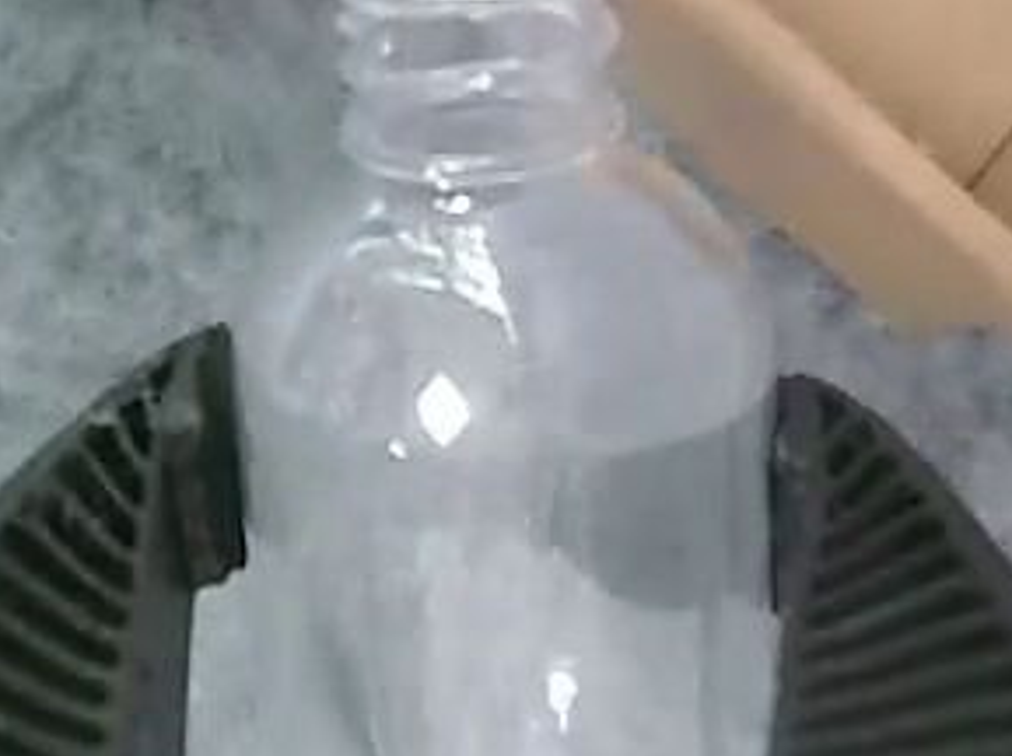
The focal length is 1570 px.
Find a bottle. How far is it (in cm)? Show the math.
Pixel: (506, 372)
Endpoints: (246, 462), (765, 462)
Apparent size = 765 - 246 = 519 px
True size: about 4.3 cm
Distance from the camera = focal length * true size / apparent size = 1570 * 4.3 / 519 = 13.0 cm
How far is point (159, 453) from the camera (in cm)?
11.7
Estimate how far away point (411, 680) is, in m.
0.131
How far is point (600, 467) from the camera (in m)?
0.126
